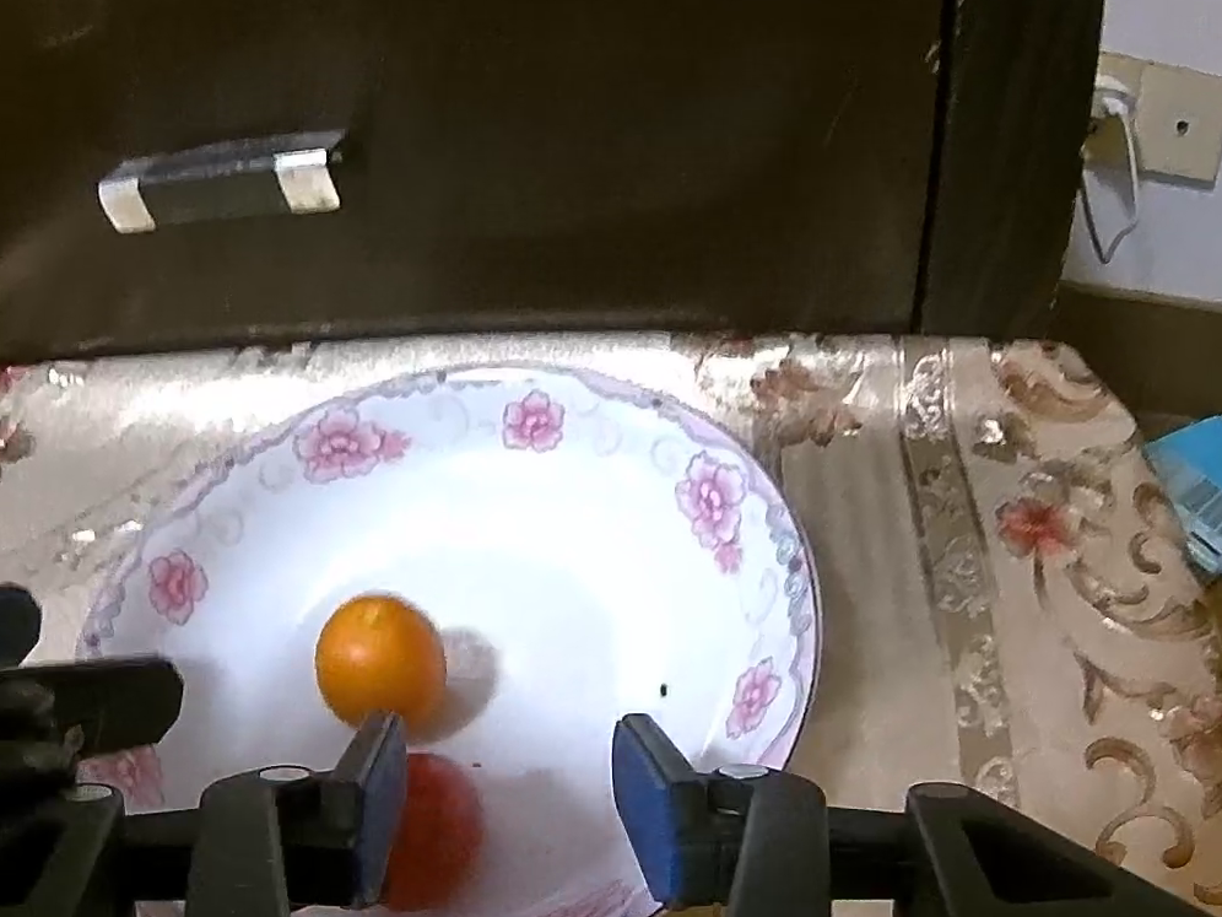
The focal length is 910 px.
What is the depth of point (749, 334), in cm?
27.9
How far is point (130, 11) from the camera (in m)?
0.24
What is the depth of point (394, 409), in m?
0.26
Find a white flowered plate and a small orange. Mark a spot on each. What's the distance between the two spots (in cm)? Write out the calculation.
White flowered plate: pixel (599, 554), depth: about 23.2 cm
Small orange: pixel (380, 658), depth: about 19.8 cm
Difference in the image plane: about 5.6 cm
Depth difference = 23.2 - 19.8 = 3.4 cm
Distance = sqrt(difference in the image plane^2 + depth difference^2) = sqrt(5.6^2 + 3.4^2) = 6.6 cm
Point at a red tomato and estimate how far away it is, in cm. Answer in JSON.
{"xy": [434, 847], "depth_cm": 18.4}
